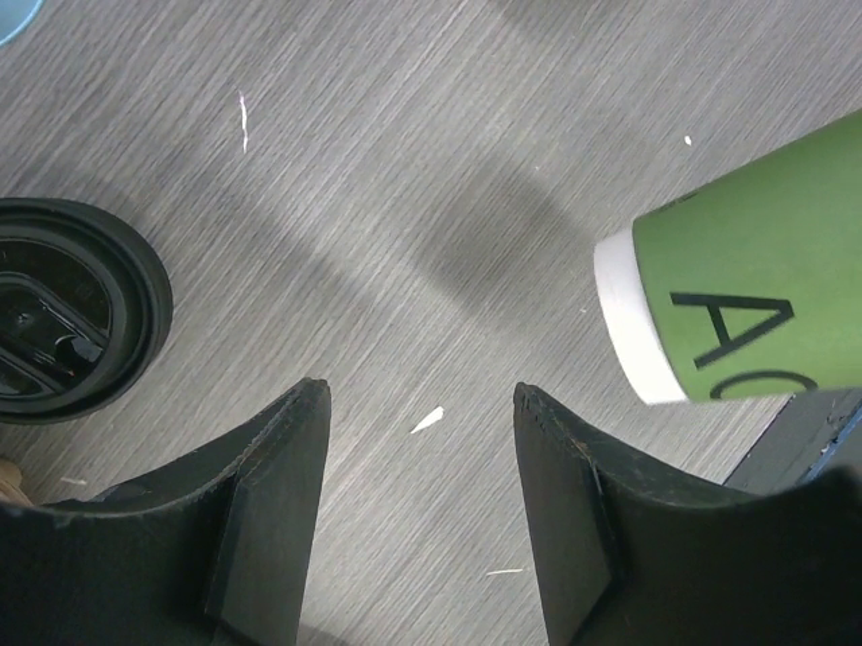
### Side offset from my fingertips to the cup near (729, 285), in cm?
Right: 8.3 cm

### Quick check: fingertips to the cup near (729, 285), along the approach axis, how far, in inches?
Roughly 0.6 in

